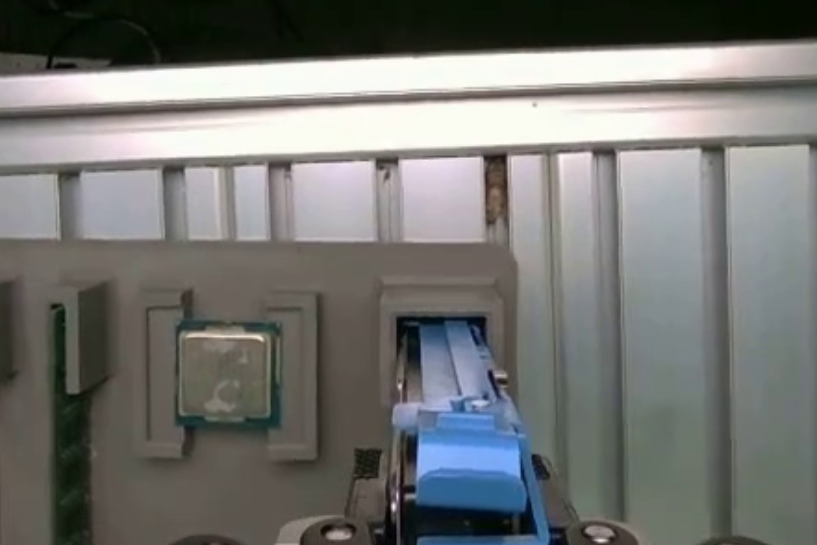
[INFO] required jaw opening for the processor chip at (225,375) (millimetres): 36
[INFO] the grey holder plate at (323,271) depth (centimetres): 26
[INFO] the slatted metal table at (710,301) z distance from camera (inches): 11
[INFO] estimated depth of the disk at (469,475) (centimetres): 12
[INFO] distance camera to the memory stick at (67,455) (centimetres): 25
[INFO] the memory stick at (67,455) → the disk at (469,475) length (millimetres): 192
